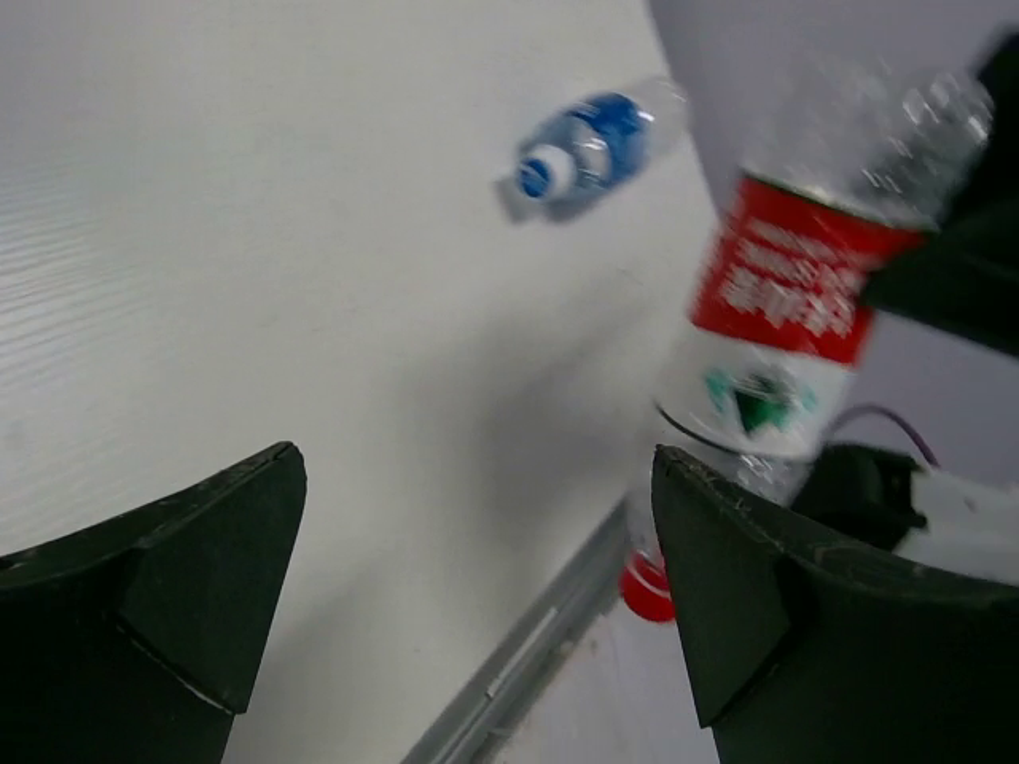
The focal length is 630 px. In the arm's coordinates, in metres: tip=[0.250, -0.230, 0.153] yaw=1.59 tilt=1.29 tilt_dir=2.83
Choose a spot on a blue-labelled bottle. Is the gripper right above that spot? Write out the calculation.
Blue-labelled bottle: pixel (581, 147)
Spot straight below the gripper: (216, 494)
Error right in the picture ≈ 0.186 m
Error up in the picture ≈ 0.230 m
Picture right, in the arm's axes = (cos(yaw), sin(yaw)) = (cos(1.59), sin(1.59)) = (-0.019, 1.000)
Picture up, in the arm's axes = (-sin(yaw), cos(yaw)) = (-1.000, -0.019)
Move = error right · picture right + error up · picture up = 0.186 · (-0.019, 1.000) + 0.230 · (-1.000, -0.019) = (-0.234, 0.182) m
Target = tip + move = (0.250, -0.230) + (-0.234, 0.182) = (0.016, -0.048) m
Length of the move = √((-0.234)² + 0.182²) = 0.296 m
Lined up (within 0.02 m)? 0.296 ≥ 0.02, so no
